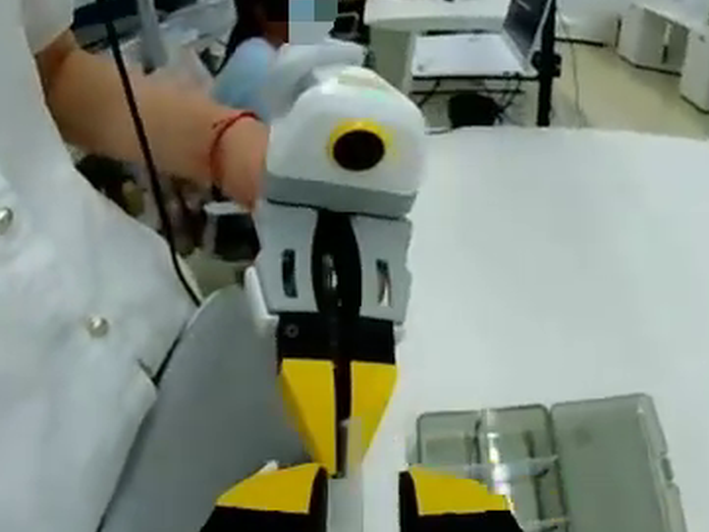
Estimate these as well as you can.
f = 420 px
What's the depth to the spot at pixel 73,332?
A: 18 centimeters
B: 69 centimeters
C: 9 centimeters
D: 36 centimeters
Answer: A
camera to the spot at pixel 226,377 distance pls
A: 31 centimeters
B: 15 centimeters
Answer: A
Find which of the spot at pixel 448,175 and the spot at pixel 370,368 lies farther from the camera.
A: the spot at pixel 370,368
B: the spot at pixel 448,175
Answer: B
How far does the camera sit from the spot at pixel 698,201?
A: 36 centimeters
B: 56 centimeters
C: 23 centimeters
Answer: B
